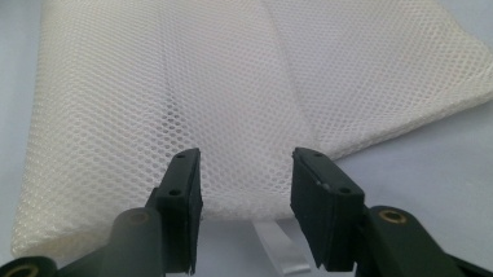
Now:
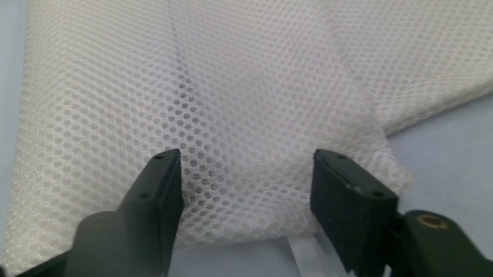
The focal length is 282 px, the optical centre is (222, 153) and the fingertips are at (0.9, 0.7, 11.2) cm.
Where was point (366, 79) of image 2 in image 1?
[316, 117]
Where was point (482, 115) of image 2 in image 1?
[402, 151]
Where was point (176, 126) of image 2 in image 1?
[165, 137]
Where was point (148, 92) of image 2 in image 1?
[140, 108]
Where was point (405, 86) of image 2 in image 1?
[345, 124]
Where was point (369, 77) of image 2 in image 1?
[318, 115]
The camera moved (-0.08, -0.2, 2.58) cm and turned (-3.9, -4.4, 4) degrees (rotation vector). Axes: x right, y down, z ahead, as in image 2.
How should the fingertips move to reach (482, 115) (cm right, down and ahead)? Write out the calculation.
In image 1: (402, 151)
Lens distortion: small
With the camera's turn undone = (402, 151) rotated by (3.9, 4.4, -4) degrees = (434, 117)
Shift in x = 434 - 482 = -48 px
Pixels from centre = 434 - 222 = 212 px
Depth = (focal length * move right - pixels from centre * move ahead) / shift = (282 * (-0.08) - 212 * 2.58) / (-48) = (-22.56 - 546.96) / (-48) = -569.52 / (-48) = 11.9 cm
Right of the camera = (x - centre x) * depth / focal length = (482 - 222) * 11.9 / 282 = 11.0 cm
Down from the camera = (y - centre y) * depth / focal length = (115 - 153) * 11.9 / 282 = -1.6 cm
Offset = (right, down, depth) - fingertips = (11.0, -1.6, 11.9) - (0.9, 0.7, 11.2) = (10.1, -2.3, 0.7) cm
Between the fingers? no
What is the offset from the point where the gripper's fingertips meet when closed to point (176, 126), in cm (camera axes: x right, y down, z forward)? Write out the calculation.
In image 1: (165, 137)
Lens distortion: small
With the camera's turn undone = (165, 137) rotated by (3.9, 4.4, -4) degrees = (185, 121)
Shift in x = 185 - 176 = 9 px, too small to triangulate
Depth by eye ≈ 12.4 cm
Right of the camera = (x - centre x) * depth / focal length = (176 - 222) * 12.4 / 282 = -2.0 cm
Down from the camera = (y - centre y) * depth / focal length = (126 - 153) * 12.4 / 282 = -1.2 cm
Offset = (right, down, depth) - fingertips = (-2.0, -1.2, 12.4) - (0.9, 0.7, 11.2) = (-2.9, -1.9, 1.2) cm
Between the fingers? no
